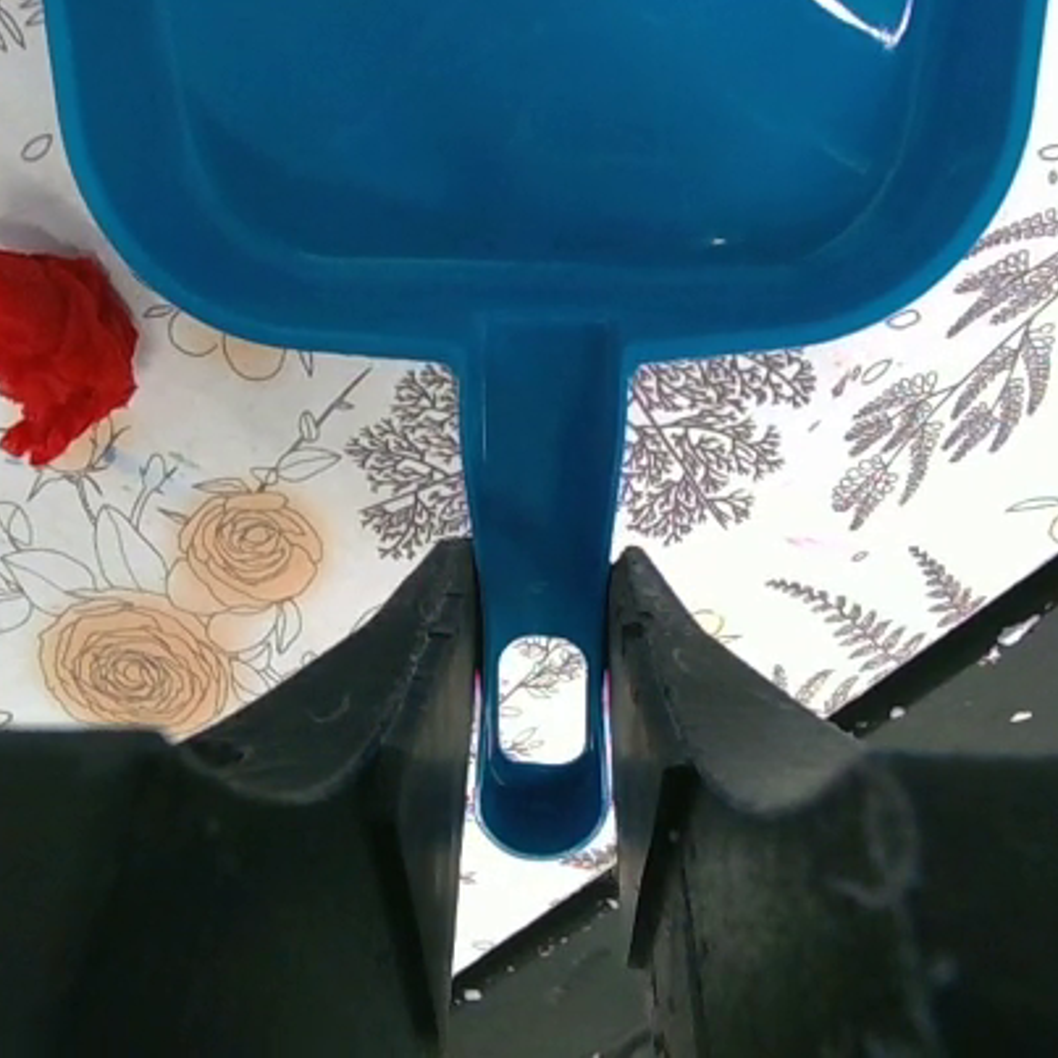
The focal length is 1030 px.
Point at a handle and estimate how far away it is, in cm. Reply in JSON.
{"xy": [544, 387], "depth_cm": 13.0}
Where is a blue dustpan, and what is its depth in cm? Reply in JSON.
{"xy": [544, 98], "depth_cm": 13.7}
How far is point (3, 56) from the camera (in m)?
0.153
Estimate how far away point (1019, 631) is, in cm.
20.7
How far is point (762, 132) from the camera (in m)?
0.139
